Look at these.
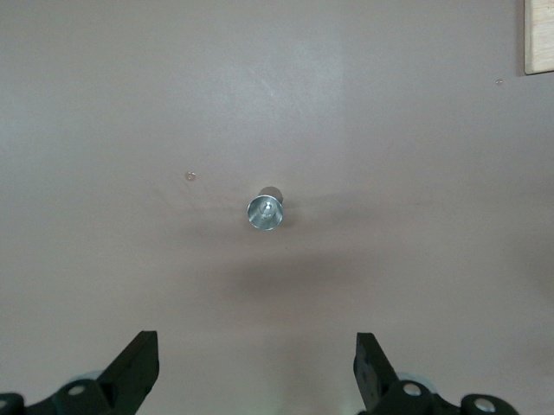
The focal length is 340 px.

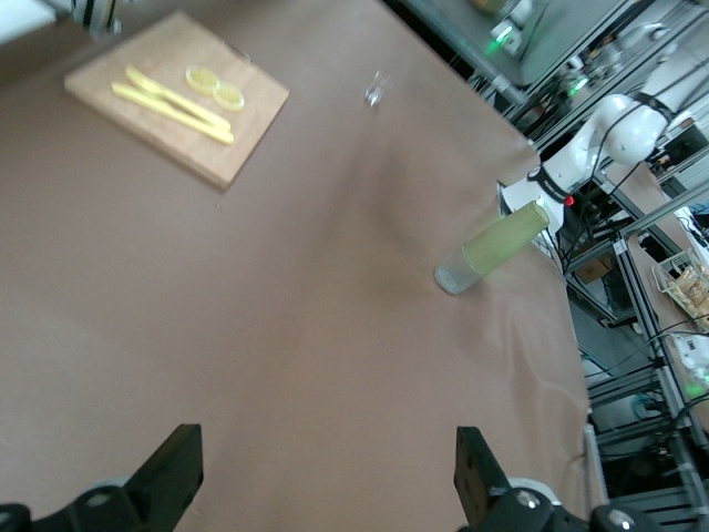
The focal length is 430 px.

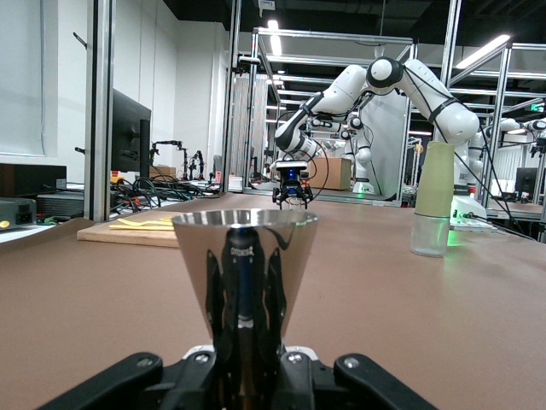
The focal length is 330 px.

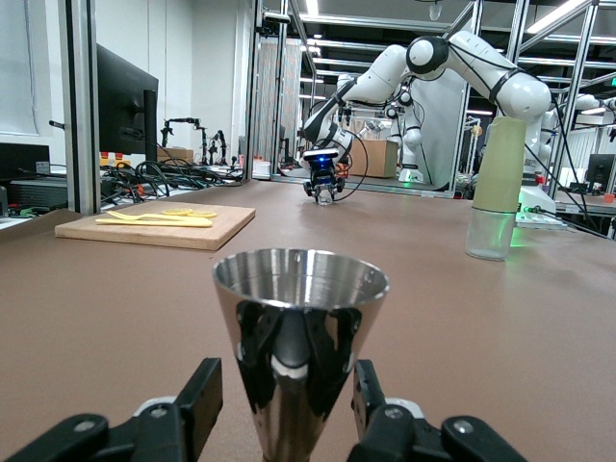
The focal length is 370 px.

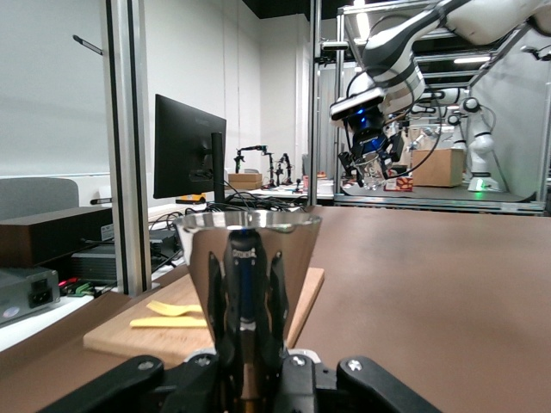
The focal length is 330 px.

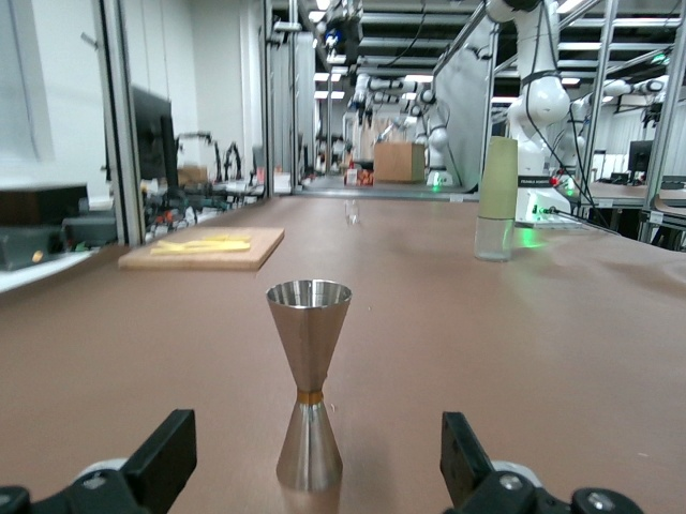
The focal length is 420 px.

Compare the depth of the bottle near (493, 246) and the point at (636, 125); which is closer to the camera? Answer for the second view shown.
Pretty sure it's the bottle near (493, 246).
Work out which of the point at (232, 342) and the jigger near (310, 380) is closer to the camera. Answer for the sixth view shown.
Looks like the jigger near (310, 380).
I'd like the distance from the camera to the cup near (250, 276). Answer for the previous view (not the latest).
It's about 3.5 inches away.
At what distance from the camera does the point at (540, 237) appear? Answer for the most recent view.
Close to 42.1 inches.
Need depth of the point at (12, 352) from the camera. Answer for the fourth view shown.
Maybe 9.9 inches.
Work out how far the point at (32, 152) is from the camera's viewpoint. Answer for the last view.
Roughly 115.8 inches from the viewpoint.
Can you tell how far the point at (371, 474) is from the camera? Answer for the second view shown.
Estimated at 21.0 inches.
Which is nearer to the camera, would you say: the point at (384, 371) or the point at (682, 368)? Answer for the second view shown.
The point at (384, 371), I think.
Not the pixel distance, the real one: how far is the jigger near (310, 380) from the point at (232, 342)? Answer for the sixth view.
Around 8.6 inches, point to point.
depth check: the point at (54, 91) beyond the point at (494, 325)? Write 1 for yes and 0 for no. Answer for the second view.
0
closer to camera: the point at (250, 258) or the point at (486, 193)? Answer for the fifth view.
The point at (250, 258) is closest.
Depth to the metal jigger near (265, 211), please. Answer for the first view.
I'd estimate 17.7 inches.
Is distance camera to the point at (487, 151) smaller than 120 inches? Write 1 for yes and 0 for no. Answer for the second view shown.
1
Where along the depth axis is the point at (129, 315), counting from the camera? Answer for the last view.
About 19.7 inches from the camera.
